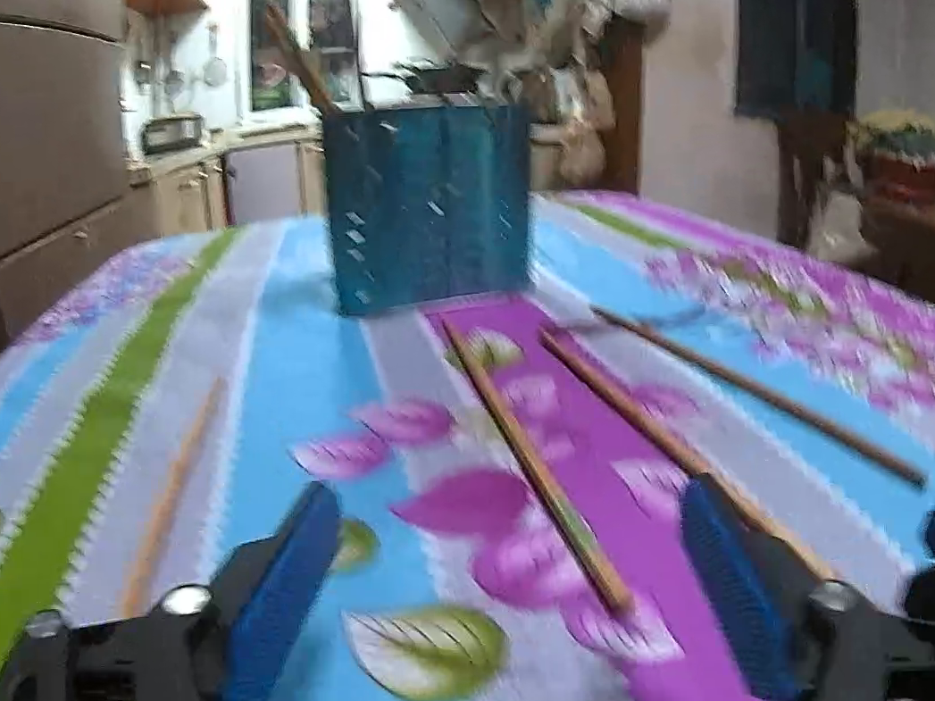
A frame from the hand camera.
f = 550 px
- distance from the chopstick near x=649, y=335 to the blue slotted utensil holder near x=426, y=178?
A) 78 mm B) 172 mm C) 116 mm D) 255 mm
- B
- will need to grip the blue slotted utensil holder near x=426, y=178, how wide is it
A) 253 mm B) 139 mm C) 462 mm
- B
- From this vantage point, how far off is the chopstick near x=649, y=335?
A) 323 mm B) 663 mm
- A
- the depth at the blue slotted utensil holder near x=426, y=178?
A) 184 mm B) 339 mm
- B
